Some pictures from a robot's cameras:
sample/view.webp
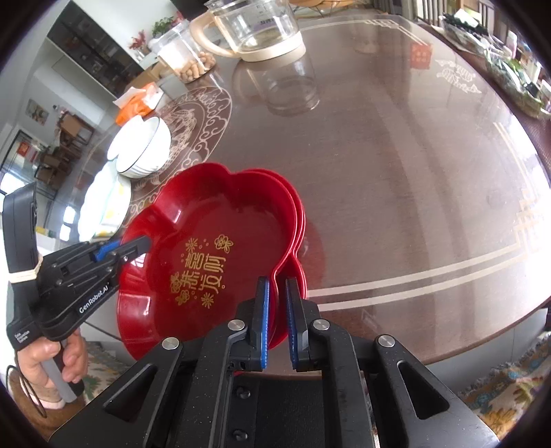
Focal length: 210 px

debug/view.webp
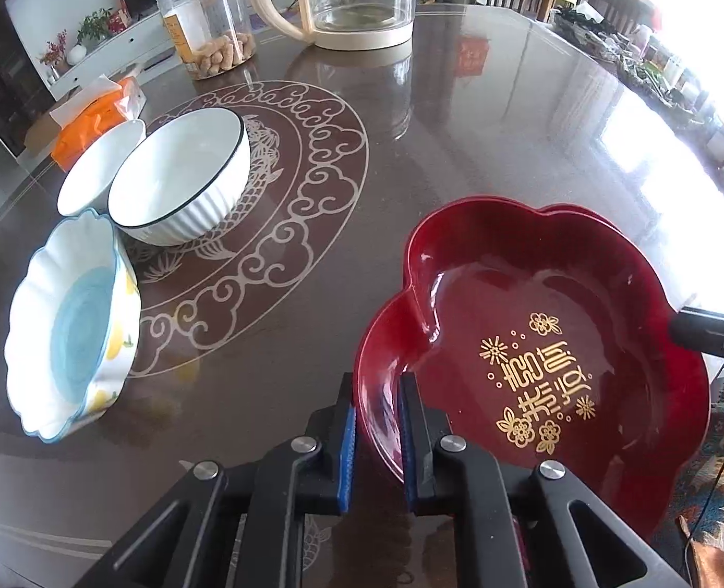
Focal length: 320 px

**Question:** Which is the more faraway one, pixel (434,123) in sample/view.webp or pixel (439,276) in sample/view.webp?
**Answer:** pixel (434,123) in sample/view.webp

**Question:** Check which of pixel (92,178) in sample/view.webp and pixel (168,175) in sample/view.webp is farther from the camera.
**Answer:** pixel (92,178) in sample/view.webp

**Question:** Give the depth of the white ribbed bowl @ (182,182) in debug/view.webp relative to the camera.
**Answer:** 8.3 inches

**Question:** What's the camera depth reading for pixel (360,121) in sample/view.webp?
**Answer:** 8.4 inches

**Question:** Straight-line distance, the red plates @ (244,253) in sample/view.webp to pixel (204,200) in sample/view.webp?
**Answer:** 3.0 inches

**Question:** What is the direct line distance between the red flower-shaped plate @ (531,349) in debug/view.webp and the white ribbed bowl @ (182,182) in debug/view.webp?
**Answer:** 10.4 inches

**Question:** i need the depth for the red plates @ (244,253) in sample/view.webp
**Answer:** 7.0 inches

